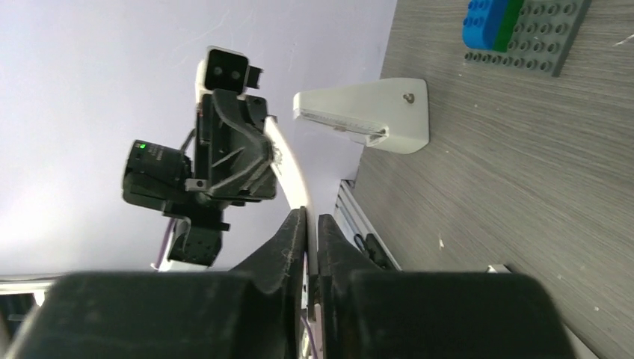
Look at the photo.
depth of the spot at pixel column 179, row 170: 34.4 cm
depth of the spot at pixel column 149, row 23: 57.8 cm
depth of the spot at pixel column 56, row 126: 62.6 cm
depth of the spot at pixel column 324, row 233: 11.0 cm
